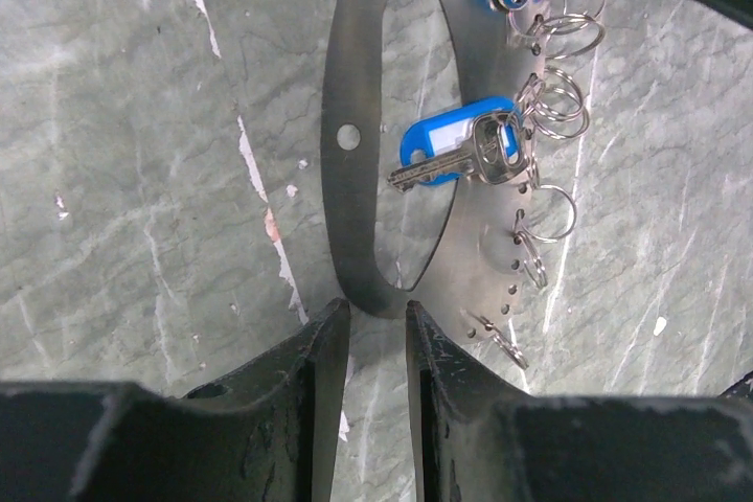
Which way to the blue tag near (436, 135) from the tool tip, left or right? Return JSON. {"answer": "right"}
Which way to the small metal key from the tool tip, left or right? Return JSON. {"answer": "right"}
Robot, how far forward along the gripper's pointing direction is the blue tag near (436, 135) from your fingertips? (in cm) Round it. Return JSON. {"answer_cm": 5}
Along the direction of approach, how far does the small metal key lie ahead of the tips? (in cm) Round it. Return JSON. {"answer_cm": 5}
